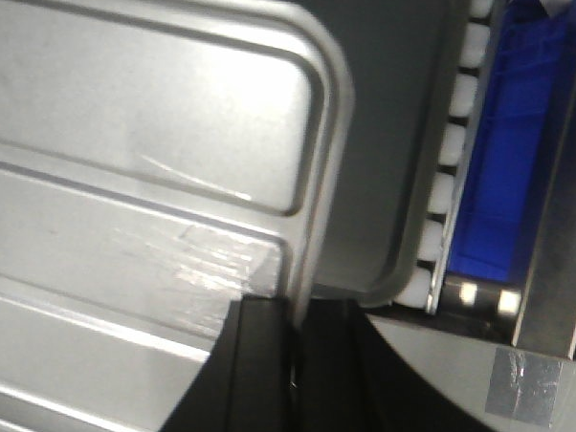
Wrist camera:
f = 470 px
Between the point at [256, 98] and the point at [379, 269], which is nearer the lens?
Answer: I'd say the point at [256, 98].
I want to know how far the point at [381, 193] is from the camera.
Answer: The camera is 34.4 cm from the point at [381, 193].
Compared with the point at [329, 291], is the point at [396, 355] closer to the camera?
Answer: Yep.
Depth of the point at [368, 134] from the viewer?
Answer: 35.0 cm.
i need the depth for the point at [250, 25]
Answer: Depth: 11.4 cm.
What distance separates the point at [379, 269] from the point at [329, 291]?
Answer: About 4.0 cm, straight-line.
